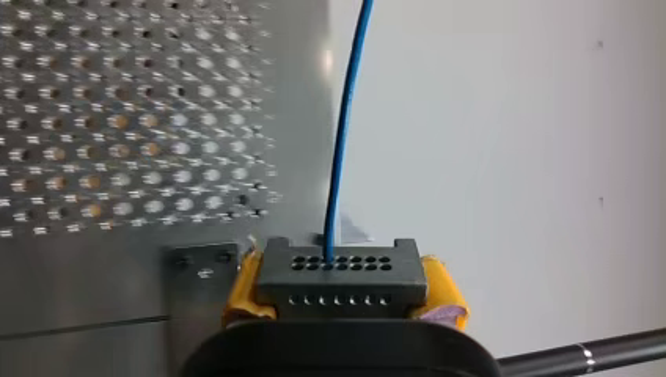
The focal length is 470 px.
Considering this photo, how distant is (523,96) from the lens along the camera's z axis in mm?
425

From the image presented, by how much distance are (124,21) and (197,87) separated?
6.3cm

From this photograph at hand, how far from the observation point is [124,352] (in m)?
0.33

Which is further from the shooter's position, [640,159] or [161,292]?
[640,159]

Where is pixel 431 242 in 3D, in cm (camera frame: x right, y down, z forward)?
(8.4, 3.6, 41.0)

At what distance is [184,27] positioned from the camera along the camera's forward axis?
0.33m

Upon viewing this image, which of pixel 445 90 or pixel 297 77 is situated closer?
pixel 297 77

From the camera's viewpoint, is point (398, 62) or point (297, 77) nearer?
point (297, 77)

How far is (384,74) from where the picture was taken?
0.39m

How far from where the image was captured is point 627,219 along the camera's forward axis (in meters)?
0.47

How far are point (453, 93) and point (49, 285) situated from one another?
1.112ft

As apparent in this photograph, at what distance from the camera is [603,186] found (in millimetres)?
455

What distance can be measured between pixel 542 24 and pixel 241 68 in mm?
275

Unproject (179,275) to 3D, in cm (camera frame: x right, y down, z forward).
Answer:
(-11.0, 5.2, 33.5)

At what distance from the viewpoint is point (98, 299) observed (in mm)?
326

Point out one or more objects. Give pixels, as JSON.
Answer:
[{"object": "blue cable", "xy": [343, 132]}, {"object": "dark grey connector", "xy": [341, 275]}]

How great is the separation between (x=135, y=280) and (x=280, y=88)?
0.563 feet

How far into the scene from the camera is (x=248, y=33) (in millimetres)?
344
